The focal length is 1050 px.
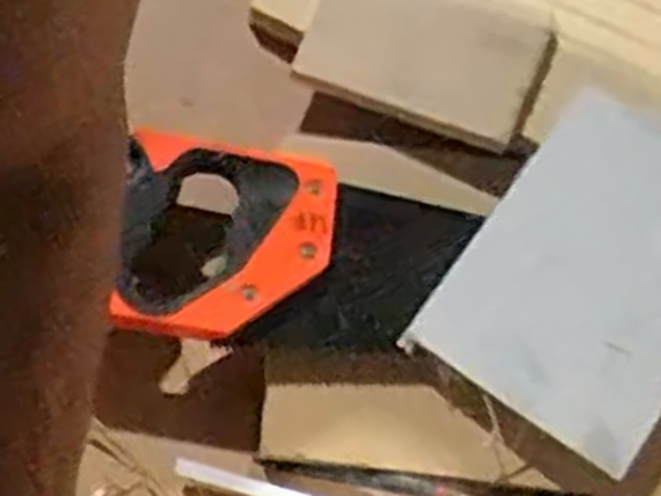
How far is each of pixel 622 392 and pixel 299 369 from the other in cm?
16.0

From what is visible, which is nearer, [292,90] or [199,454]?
[199,454]

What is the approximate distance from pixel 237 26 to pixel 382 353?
21.8cm

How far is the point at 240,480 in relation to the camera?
0.553 meters

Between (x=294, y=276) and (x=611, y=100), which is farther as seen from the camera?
(x=611, y=100)

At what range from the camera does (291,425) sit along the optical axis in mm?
555

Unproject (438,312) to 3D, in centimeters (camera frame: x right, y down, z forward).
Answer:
(5.4, 3.5, 58.2)

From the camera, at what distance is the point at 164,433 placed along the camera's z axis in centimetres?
56.9

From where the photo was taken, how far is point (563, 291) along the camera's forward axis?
59.8 centimetres

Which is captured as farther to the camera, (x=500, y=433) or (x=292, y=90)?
(x=292, y=90)

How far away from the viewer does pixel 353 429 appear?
55.7 centimetres

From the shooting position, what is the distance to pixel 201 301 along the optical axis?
54.5 cm

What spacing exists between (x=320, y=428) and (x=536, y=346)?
0.119 metres

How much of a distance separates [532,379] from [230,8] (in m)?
0.276

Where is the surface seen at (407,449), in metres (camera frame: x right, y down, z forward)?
(0.038, 0.105, 0.563)

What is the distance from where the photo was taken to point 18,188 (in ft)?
1.265

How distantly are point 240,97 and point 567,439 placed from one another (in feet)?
0.860

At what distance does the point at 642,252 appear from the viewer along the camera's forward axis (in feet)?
1.989

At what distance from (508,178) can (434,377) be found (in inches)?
4.79

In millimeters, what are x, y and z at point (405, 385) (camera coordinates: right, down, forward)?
(37, 72, 566)

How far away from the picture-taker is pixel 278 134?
63.5cm
